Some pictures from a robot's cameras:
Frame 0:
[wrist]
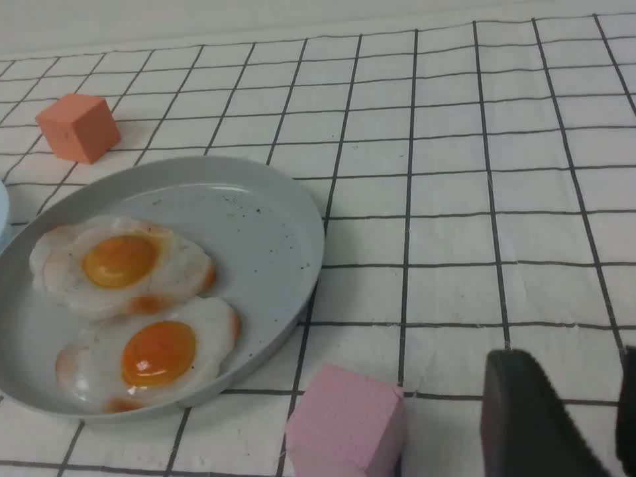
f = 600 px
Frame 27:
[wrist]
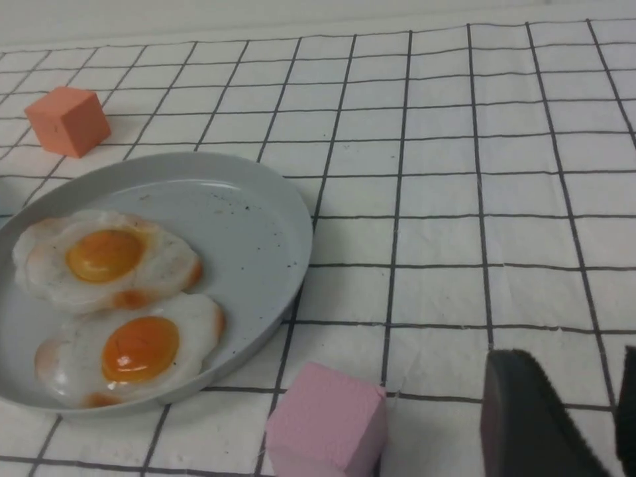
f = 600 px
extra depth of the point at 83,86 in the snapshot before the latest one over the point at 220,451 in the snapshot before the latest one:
10.6 in
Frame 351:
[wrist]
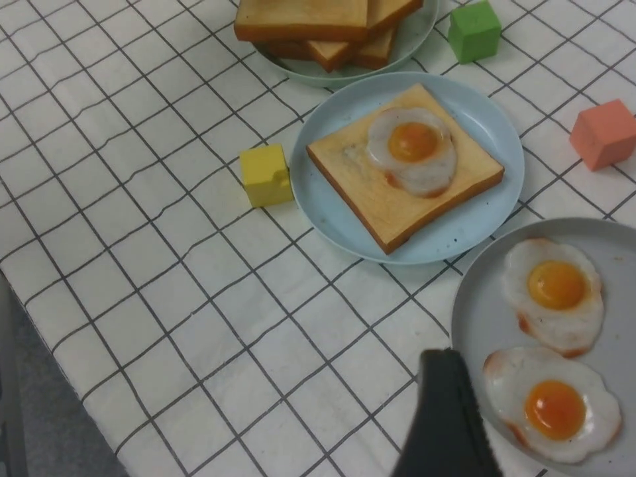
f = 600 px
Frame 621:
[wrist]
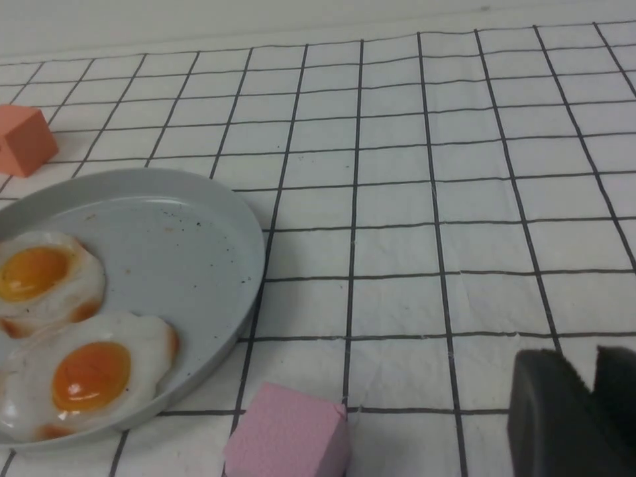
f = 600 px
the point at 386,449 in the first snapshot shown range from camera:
8.6 in
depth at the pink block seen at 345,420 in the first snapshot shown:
8.6 in
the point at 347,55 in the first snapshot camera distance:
19.6 in
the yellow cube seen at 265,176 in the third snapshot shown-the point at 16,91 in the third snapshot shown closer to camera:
The yellow cube seen at 265,176 in the third snapshot shown
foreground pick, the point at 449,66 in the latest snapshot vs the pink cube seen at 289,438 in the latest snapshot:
The pink cube seen at 289,438 in the latest snapshot
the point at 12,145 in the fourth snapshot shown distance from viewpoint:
15.9 in
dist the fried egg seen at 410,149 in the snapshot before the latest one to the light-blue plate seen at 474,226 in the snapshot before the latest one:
3.1 in
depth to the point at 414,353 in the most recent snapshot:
10.8 in
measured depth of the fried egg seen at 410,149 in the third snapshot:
18.8 in
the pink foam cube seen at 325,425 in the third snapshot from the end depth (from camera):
8.6 in
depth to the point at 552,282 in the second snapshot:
11.6 in
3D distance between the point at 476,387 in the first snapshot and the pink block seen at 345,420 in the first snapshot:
2.8 in
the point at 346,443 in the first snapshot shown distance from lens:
8.4 in
